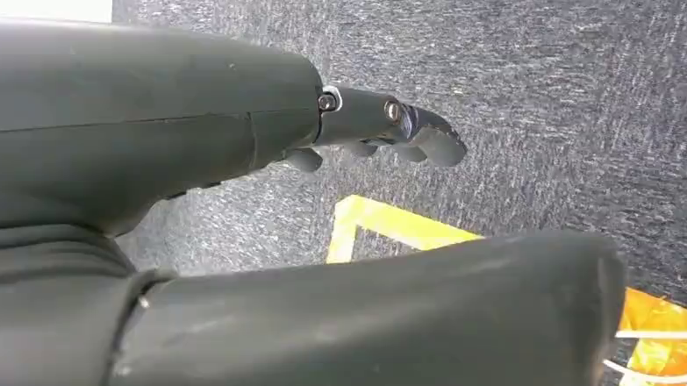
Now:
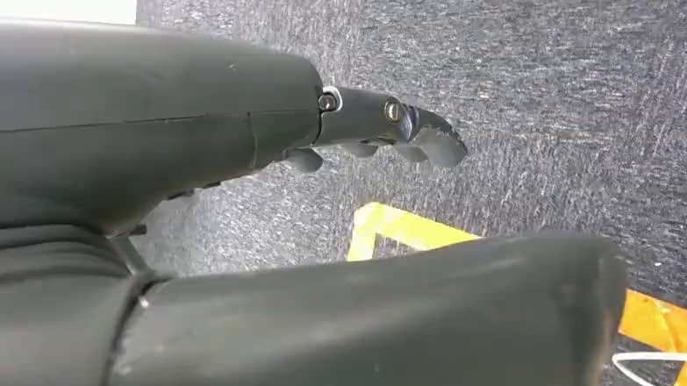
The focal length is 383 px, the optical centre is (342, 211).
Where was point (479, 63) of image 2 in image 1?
[453, 60]
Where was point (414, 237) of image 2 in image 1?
[393, 228]
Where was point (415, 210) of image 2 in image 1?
[393, 202]
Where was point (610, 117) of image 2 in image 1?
[573, 112]
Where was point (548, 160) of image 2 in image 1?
[518, 153]
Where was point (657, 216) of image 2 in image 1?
[615, 205]
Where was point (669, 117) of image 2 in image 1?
[626, 113]
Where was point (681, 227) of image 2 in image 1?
[636, 215]
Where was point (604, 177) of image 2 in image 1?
[569, 169]
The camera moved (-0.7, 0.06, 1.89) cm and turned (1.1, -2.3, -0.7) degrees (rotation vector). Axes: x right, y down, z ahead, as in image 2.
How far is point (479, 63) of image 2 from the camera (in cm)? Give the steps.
In image 1: (453, 60)
Lens distortion: small
With the camera's turn undone = (453, 60) rotated by (-1.1, 2.3, 0.7) degrees = (471, 68)
Disparity in x = 471 - 479 = -8 px, too small to triangulate
Estimated depth ≈ 58.0 cm
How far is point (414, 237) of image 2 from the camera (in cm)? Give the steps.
In image 1: (393, 228)
Lens distortion: small
With the camera's turn undone = (393, 228) rotated by (-1.1, 2.3, 0.7) degrees = (409, 236)
Disparity in x = 409 - 414 = -5 px, too small to triangulate
Estimated depth ≈ 66.0 cm
